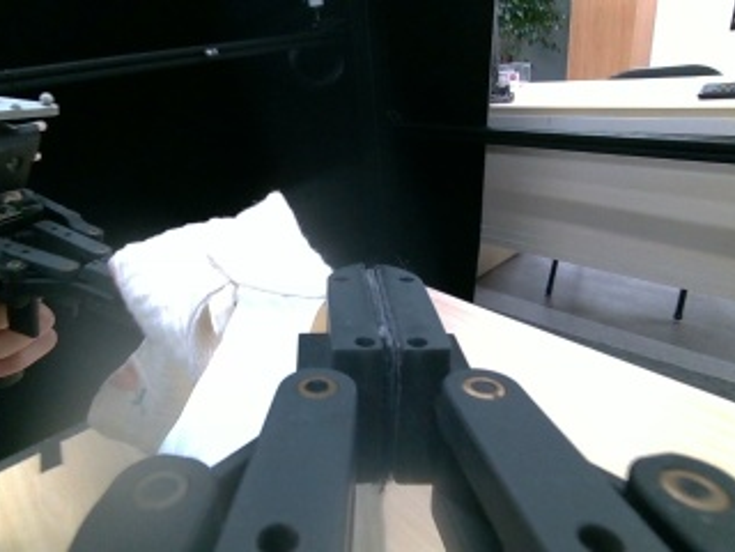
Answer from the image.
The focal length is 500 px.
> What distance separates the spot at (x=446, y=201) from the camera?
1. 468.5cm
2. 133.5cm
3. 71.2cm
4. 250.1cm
2
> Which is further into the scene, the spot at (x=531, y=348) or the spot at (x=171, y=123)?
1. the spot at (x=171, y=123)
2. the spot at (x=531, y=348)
1
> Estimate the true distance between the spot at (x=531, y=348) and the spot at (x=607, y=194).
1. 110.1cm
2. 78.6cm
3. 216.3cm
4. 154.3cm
1
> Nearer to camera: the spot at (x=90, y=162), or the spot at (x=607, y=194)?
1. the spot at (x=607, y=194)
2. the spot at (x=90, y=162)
2
